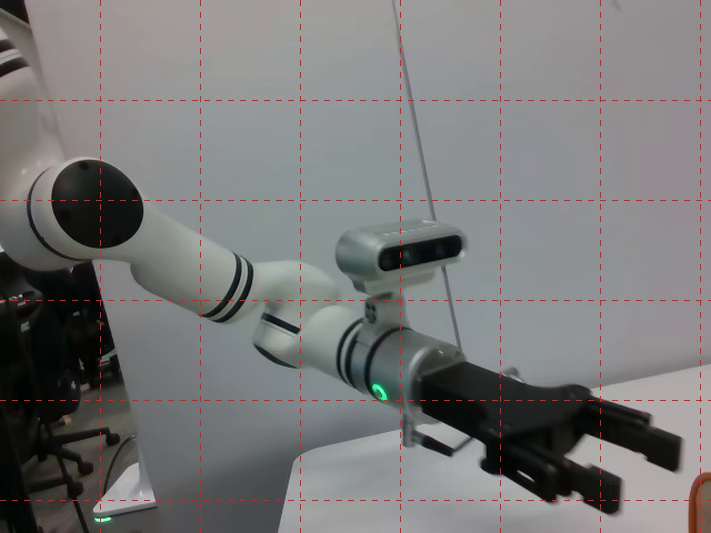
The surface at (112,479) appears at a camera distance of 2.761 m.
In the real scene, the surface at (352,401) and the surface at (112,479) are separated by 2.286 m, point to point.
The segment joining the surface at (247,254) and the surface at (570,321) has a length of 0.401 m.
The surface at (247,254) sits 0.799 m from the camera.
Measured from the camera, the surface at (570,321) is 0.827 m away.
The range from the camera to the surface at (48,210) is 0.450 m.
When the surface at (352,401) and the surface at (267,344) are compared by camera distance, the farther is the surface at (352,401).
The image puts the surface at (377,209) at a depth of 0.796 m.
